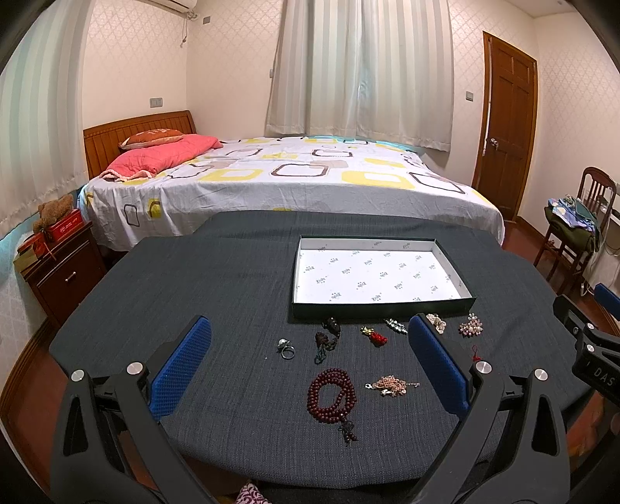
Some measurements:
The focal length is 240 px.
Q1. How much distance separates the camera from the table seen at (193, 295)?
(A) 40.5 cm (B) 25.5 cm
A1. (A) 40.5 cm

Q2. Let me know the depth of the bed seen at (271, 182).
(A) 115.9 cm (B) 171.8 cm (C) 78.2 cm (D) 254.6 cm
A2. (C) 78.2 cm

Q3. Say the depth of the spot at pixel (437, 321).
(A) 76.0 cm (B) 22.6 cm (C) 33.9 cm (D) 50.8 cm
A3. (C) 33.9 cm

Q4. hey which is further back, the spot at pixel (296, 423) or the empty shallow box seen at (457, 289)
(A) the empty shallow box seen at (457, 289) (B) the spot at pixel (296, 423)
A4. (A) the empty shallow box seen at (457, 289)

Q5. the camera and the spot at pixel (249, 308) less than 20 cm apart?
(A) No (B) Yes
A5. (A) No

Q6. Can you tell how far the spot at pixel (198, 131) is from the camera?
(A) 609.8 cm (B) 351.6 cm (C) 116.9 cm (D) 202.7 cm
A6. (D) 202.7 cm

